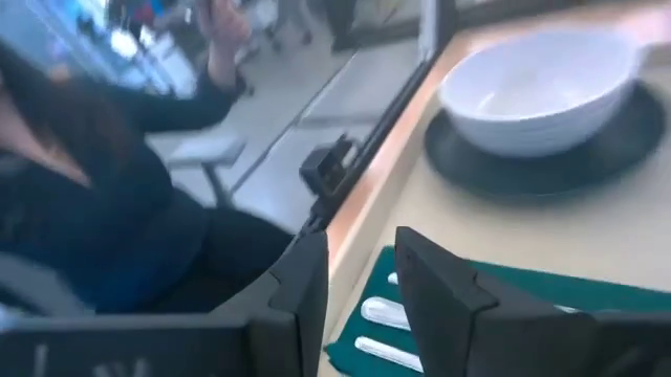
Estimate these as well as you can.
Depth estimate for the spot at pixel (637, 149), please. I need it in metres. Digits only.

0.263

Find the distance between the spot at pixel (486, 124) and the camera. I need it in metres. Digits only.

0.277

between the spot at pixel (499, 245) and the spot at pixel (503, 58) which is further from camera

spot at pixel (503, 58)

